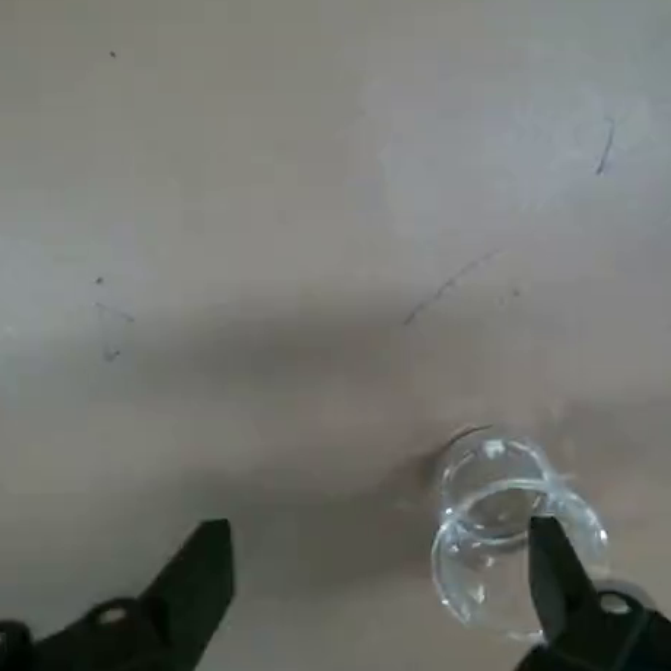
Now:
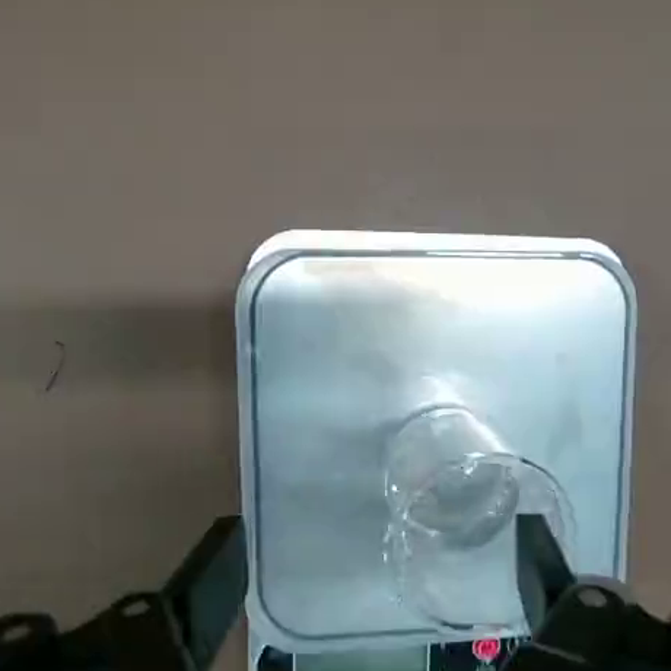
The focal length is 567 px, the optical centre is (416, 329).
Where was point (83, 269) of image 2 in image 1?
[624, 28]
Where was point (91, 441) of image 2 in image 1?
[656, 219]
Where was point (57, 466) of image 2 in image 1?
[626, 253]
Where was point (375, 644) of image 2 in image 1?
out of view
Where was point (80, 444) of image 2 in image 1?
[646, 224]
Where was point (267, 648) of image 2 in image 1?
out of view
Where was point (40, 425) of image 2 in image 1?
[603, 211]
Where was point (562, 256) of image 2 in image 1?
out of view
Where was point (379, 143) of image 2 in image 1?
out of view
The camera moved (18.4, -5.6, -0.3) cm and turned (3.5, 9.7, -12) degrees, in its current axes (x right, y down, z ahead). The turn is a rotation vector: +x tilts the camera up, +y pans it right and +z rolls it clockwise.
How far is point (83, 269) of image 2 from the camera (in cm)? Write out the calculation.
In image 1: (624, 28)
Lens distortion: small
Without the rotation = (624, 28) rotated by (-3.5, -9.7, 12) degrees = (566, 121)
Parallax in x = 566 − 83 = 483 px
Pixels from centre = 566 − 416 = 150 px
Depth = (focal length × move right − pixels from centre × move ahead) ÷ parallax = (567 × 18.4 − 150 × (-0.3)) ÷ 483 = (10432.8 − (-45)) ÷ 483 = 10477.8 ÷ 483 = 21.7 cm
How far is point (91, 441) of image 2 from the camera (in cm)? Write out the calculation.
In image 1: (656, 219)
Lens distortion: small
Without the rotation = (656, 219) rotated by (-3.5, -9.7, 12) degrees = (561, 299)
Parallax in x = 561 − 91 = 470 px
Pixels from centre = 561 − 416 = 145 px
Depth = (focal length × move right − pixels from centre × move ahead) ÷ parallax = (567 × 18.4 − 145 × (-0.3)) ÷ 470 = (10432.8 − (-43.5)) ÷ 470 = 10476.3 ÷ 470 = 22.3 cm
